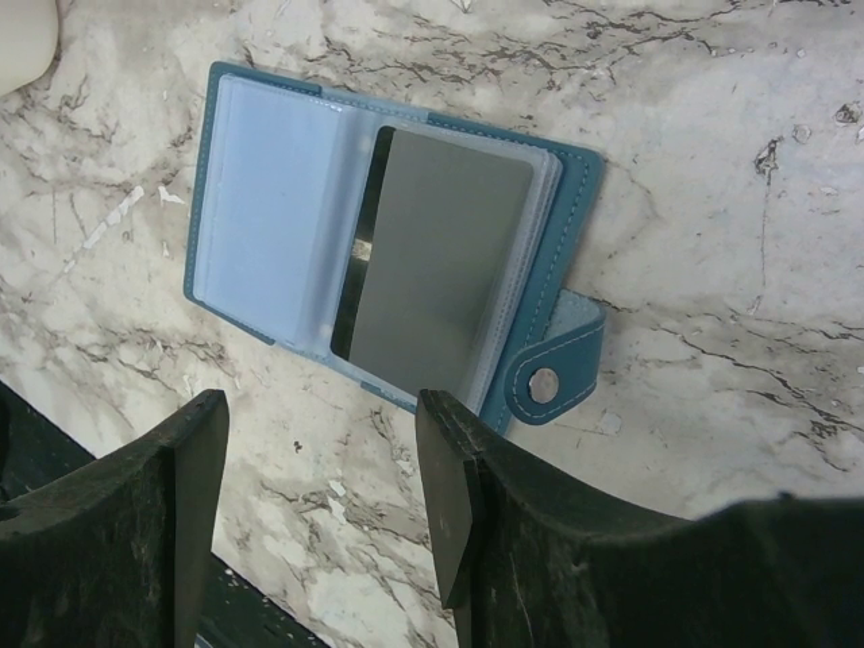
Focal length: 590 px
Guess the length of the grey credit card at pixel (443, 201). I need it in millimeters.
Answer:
85
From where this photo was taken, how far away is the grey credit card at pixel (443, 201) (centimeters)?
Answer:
18.5
